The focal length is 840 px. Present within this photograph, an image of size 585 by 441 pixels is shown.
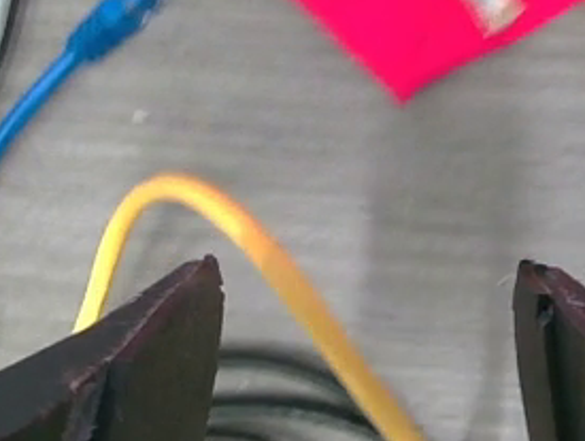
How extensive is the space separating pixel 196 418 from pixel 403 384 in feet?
0.419

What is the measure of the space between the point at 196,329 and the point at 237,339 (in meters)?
0.132

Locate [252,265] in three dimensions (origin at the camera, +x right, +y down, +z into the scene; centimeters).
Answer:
(-1.2, 1.4, 26.1)

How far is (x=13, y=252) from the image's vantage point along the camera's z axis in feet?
0.931

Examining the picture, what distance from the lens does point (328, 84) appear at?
25.3 centimetres

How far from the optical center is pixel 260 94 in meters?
0.259

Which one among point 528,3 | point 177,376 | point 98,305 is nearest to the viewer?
point 177,376

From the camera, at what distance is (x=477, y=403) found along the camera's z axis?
9.59 inches

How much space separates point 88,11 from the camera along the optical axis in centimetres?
27.4

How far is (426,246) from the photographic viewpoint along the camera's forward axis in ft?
0.807

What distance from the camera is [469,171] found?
242 millimetres

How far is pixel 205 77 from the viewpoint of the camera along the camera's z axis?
26.4 centimetres

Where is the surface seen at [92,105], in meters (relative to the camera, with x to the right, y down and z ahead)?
(-0.064, -0.037, 0.274)

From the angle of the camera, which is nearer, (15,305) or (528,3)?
(528,3)

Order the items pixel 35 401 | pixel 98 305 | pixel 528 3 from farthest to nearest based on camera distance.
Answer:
pixel 98 305
pixel 528 3
pixel 35 401

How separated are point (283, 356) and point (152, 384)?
0.153 m

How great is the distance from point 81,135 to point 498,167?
133mm

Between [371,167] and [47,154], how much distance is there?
0.107 m

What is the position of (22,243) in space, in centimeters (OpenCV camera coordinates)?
(-8.7, 0.7, 28.3)

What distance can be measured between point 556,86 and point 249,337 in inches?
4.71

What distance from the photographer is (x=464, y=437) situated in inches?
9.64

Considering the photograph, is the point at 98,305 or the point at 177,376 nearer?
the point at 177,376

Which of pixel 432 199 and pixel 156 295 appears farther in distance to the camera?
pixel 432 199
